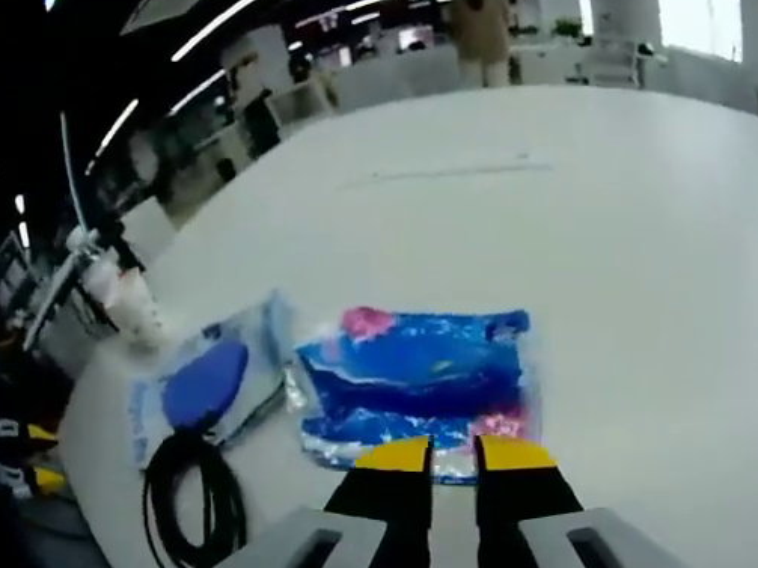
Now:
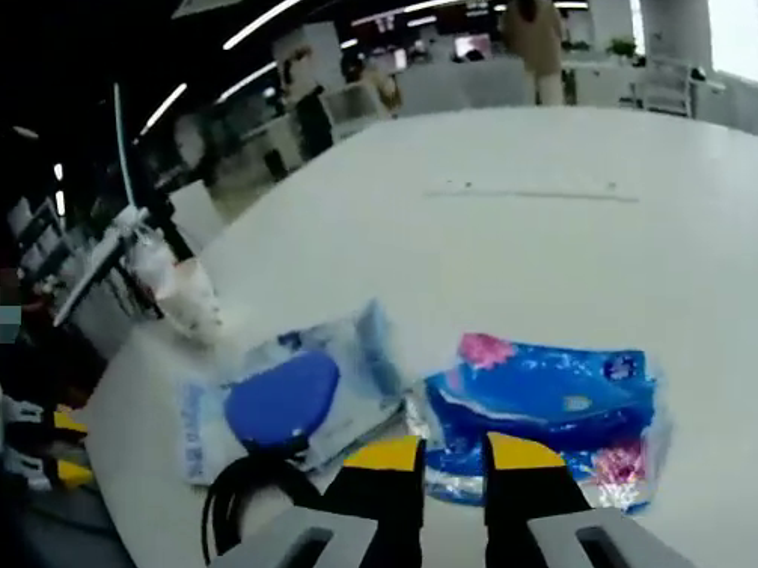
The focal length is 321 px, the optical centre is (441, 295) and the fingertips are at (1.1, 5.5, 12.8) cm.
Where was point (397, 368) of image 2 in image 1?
[283, 344]
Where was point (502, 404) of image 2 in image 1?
[368, 370]
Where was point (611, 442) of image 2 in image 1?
[488, 406]
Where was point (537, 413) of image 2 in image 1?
[398, 377]
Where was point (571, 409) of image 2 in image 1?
[433, 371]
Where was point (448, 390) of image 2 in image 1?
[318, 359]
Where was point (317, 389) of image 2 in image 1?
[229, 371]
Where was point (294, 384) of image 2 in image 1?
[212, 370]
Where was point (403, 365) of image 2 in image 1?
[290, 341]
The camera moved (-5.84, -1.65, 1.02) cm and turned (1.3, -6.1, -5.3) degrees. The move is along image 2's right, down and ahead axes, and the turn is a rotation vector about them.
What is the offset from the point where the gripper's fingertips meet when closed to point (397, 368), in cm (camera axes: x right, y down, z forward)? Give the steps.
Same point in image 1: (283, 344)
Lens distortion: too large to triangulate
Depth by eye: about 18.3 cm
Right of the camera: about -2.6 cm
Down from the camera: about 4.3 cm
From the fingertips = (right, down, depth) - fingertips = (-2.6, 4.3, 18.3) - (1.1, 5.5, 12.8) = (-3.7, -1.2, 5.5) cm
Would the fingertips close on that exact spot? no
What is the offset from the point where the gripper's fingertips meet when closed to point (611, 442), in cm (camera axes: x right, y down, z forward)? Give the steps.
Same point in image 1: (488, 406)
Lens distortion: too large to triangulate
Depth by eye: about 14.1 cm
Right of the camera: about 9.1 cm
Down from the camera: about 7.9 cm
From the fingertips = (right, down, depth) - fingertips = (9.1, 7.9, 14.1) - (1.1, 5.5, 12.8) = (8.0, 2.4, 1.3) cm
Would the fingertips close on that exact spot? no
